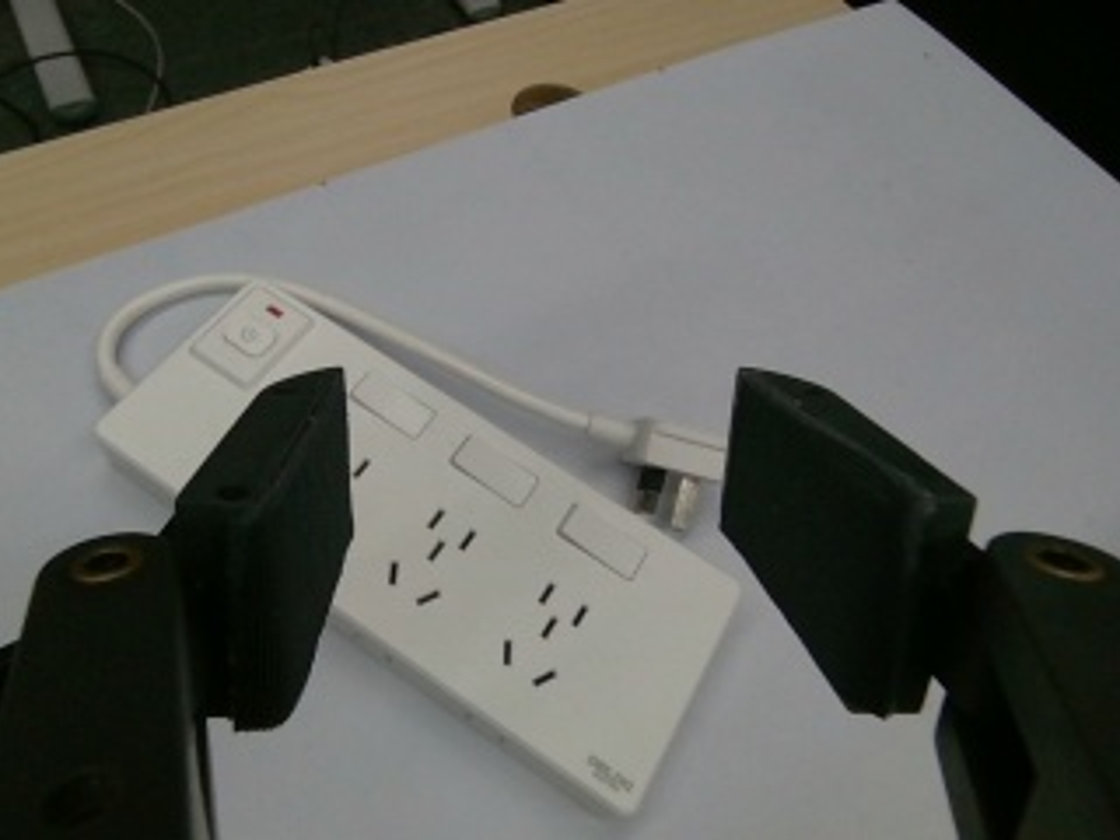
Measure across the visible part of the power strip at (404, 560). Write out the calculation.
Real size ≈ 8.4 cm
Opposite edges: (355, 634), (493, 427)
Size in pixels = sqrt((493 - 355)^2 + (634 - 427)^2) = 249 px
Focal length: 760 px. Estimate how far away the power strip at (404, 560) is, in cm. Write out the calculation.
Distance = focal length * real size / size in pixels = 760 * 8.4 / 249 = 25.6 cm
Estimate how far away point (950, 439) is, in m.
0.315
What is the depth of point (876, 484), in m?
0.079
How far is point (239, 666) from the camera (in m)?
0.071
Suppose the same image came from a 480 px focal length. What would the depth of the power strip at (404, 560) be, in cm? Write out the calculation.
Distance = focal length * real size / size in pixels = 480 * 8.4 / 249 = 16.2 cm
